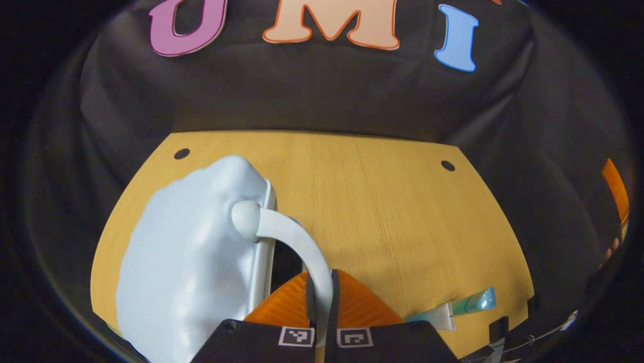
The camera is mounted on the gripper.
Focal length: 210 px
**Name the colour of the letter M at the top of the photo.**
Peach or light orange

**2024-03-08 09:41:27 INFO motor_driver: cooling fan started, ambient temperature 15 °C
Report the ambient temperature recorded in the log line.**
The ambient temperature recorded was 15 °C.

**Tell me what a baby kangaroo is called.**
A baby kangaroo is called a joey.

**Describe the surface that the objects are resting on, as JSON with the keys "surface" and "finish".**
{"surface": "tabletop", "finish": "light wood grain"}

**Out of the wooden table at column 392, row 211 and point column 375, row 114, which one is the farther away?**
Point column 375, row 114.

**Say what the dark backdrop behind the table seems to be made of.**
It seems to be made of black fabric.

**What depth does the camera see point column 428, row 68 at (centimetres)?**
43.7 centimeters.

